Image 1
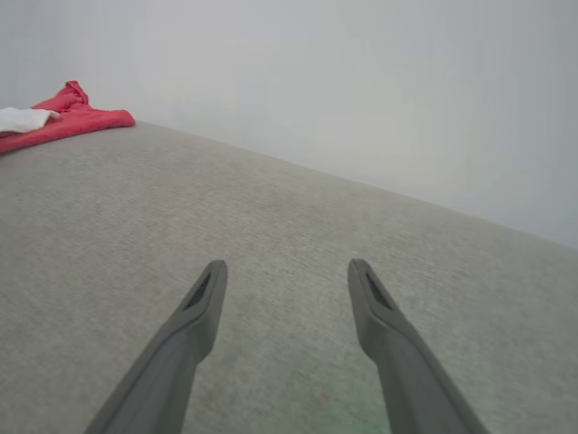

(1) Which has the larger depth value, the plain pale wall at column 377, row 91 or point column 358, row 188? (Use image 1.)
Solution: the plain pale wall at column 377, row 91
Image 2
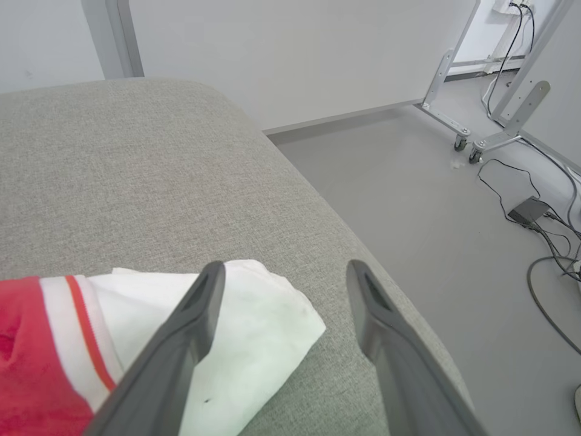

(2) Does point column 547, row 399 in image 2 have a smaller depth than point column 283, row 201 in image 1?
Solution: no
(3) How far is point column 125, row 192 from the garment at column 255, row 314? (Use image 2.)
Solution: 137 millimetres
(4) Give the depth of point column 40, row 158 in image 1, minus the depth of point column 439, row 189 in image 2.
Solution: -606 millimetres
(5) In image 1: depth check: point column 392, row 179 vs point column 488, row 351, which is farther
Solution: point column 392, row 179
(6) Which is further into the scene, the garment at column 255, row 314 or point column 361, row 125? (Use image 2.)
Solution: point column 361, row 125
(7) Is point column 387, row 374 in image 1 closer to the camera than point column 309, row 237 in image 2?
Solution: yes
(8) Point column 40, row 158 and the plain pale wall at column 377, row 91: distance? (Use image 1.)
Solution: 380 millimetres
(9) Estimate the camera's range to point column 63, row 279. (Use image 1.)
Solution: 162 millimetres
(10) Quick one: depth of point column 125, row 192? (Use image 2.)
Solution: 212 millimetres
